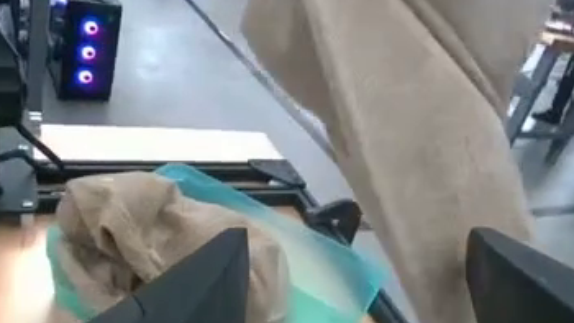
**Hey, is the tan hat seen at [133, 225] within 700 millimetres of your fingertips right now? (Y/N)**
Y.

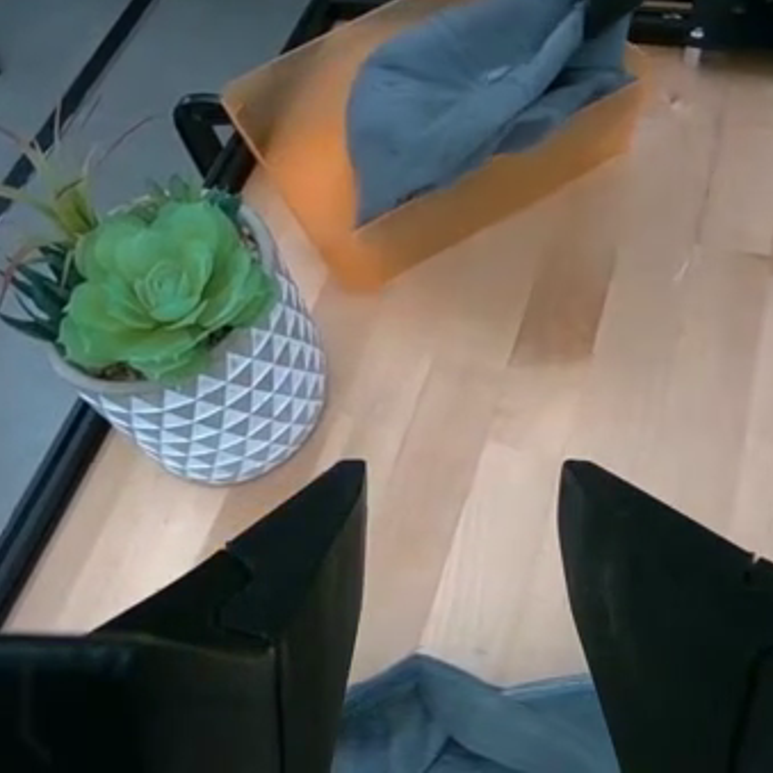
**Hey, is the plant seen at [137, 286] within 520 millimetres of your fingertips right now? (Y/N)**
Y.

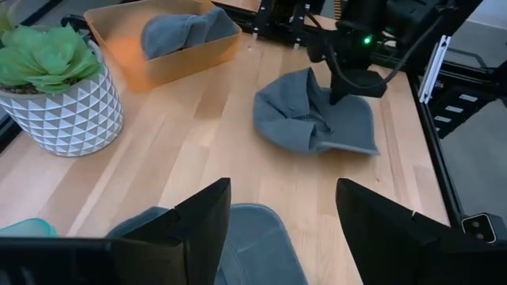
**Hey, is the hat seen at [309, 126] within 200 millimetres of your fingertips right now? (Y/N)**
N.

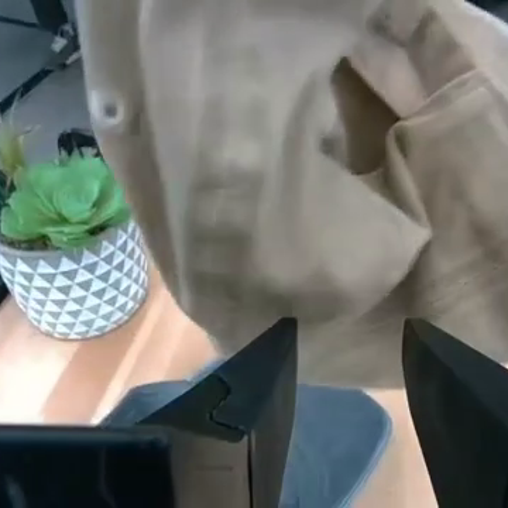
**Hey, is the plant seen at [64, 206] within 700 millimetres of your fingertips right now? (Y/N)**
Y.

